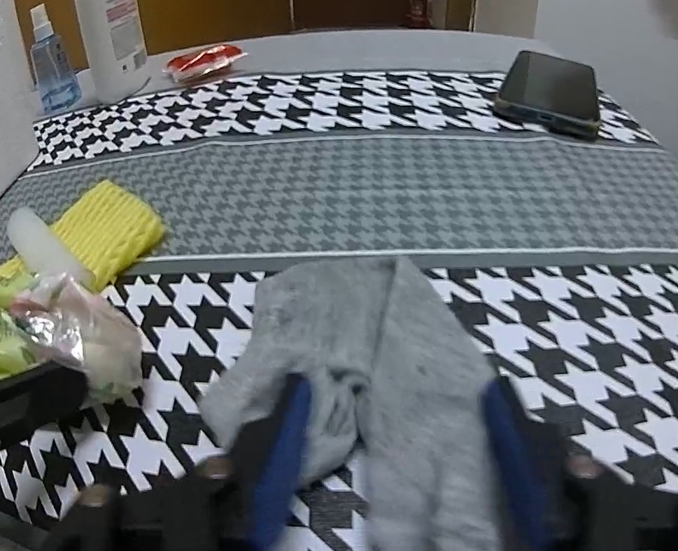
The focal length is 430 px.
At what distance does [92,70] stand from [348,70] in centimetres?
25.2

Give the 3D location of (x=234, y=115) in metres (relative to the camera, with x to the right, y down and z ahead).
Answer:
(-0.078, -0.115, 0.290)

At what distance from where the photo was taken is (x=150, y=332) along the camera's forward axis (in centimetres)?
15.6

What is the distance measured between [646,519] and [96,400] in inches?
6.03

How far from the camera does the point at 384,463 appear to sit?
0.363 ft

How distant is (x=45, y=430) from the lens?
12.6cm

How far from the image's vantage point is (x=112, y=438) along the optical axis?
0.410 feet

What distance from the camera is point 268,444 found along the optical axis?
8.7 centimetres

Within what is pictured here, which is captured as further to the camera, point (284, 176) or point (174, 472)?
point (284, 176)

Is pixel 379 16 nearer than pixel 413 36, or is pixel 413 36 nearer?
pixel 413 36

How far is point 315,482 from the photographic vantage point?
11.3 centimetres

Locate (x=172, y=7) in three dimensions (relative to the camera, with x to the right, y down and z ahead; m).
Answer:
(-0.699, -1.043, 1.366)

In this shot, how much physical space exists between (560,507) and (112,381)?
128 mm

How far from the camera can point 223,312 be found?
16.1 cm

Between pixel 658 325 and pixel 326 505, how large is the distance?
0.141m

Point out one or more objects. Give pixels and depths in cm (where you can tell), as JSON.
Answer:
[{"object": "dark phone", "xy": [551, 92], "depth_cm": 27.2}, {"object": "red packet", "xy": [205, 60], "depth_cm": 34.5}, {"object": "gray sock", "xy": [364, 357], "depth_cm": 13.3}, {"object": "white pump bottle", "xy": [110, 16], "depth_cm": 30.3}, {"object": "small blue spray bottle", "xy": [52, 64]}]

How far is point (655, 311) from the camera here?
140 mm

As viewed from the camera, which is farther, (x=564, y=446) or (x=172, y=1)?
(x=172, y=1)
